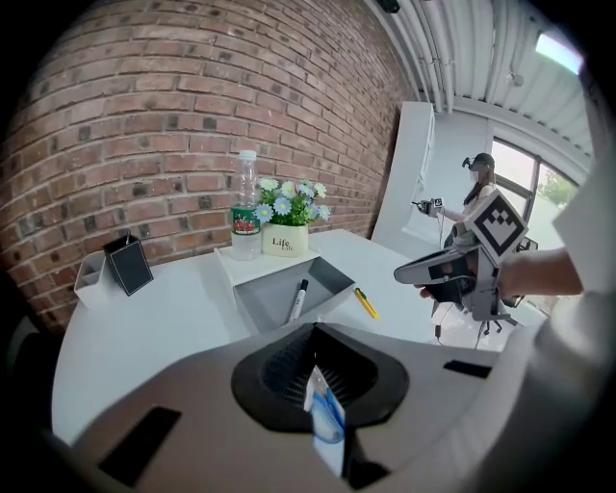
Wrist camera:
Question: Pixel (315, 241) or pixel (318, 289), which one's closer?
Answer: Going with pixel (318, 289).

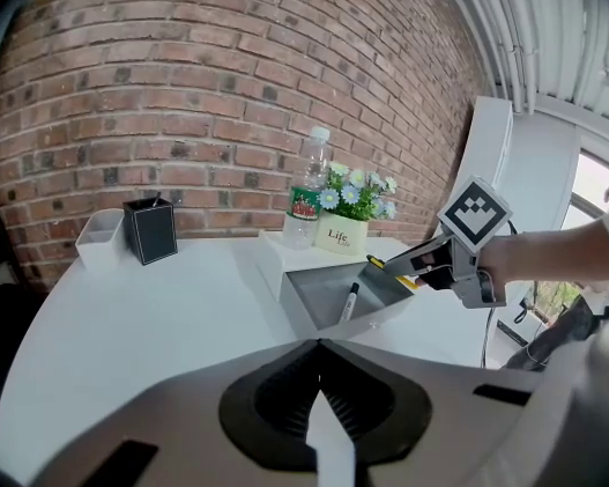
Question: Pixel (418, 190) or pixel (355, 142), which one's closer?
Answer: Going with pixel (355, 142).

